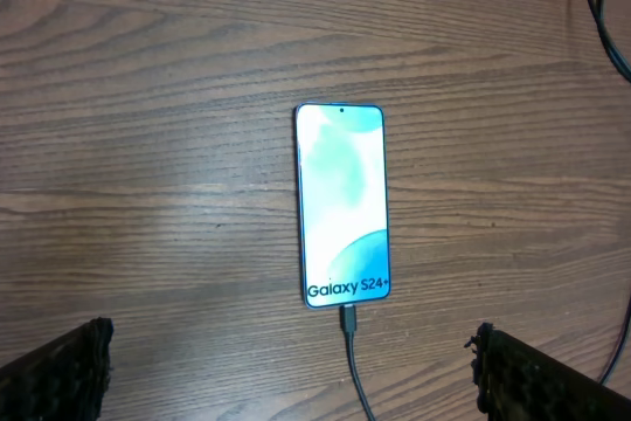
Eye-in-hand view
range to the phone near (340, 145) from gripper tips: 221 mm
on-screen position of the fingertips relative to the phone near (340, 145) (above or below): below
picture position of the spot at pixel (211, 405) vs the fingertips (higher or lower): lower
